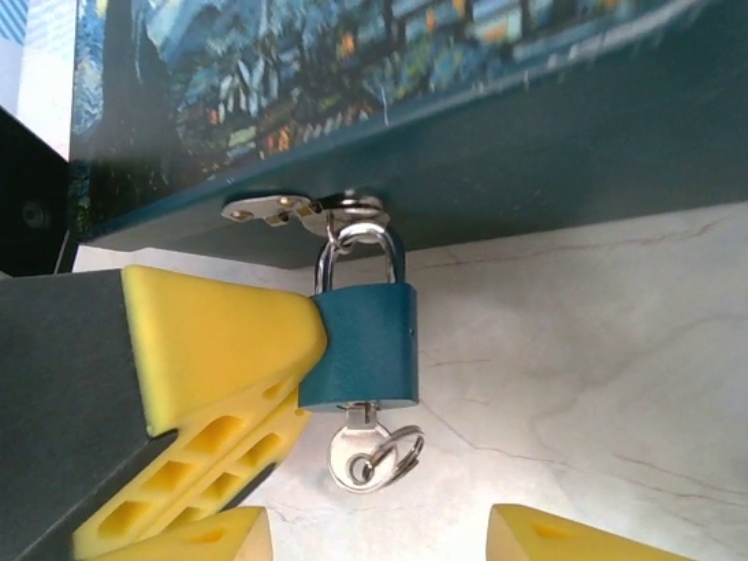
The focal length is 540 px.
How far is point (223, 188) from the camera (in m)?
0.098
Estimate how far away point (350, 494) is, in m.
0.175
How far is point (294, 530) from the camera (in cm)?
19.3
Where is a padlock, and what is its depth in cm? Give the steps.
Location: (364, 342)
Edges: (358, 222), (358, 402)
Apparent size = 402 − 222 = 180 px
Actual size ≈ 3.8 cm
Depth = focal length × actual size / apparent size = 540 × 3.8 / 180 = 11.4 cm
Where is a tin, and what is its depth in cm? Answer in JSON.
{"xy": [348, 69], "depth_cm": 7.7}
